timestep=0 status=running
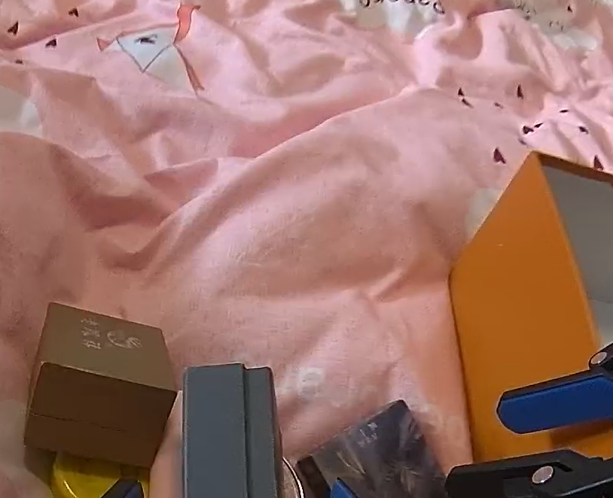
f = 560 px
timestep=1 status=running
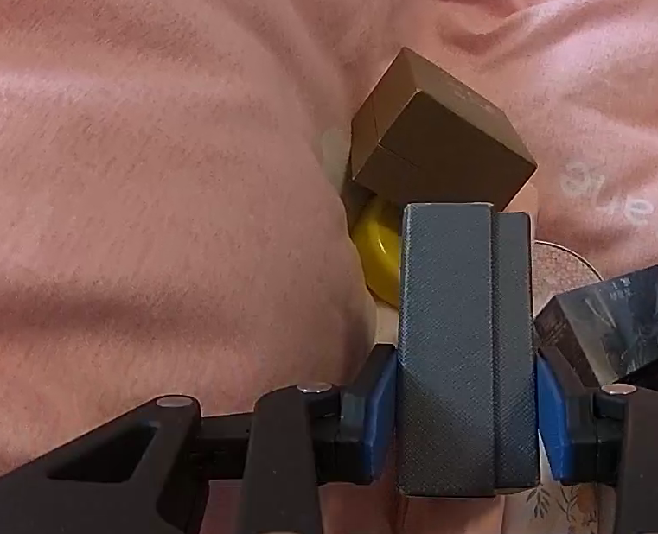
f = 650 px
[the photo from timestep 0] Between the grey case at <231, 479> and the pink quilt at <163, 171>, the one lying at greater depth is the pink quilt.
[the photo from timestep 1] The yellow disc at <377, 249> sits 255 mm from the camera.
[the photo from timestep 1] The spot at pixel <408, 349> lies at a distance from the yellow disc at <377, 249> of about 111 mm.
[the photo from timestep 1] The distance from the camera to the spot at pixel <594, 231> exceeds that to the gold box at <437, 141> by 46 mm.
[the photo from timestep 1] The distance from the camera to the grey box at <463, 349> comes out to 144 mm.
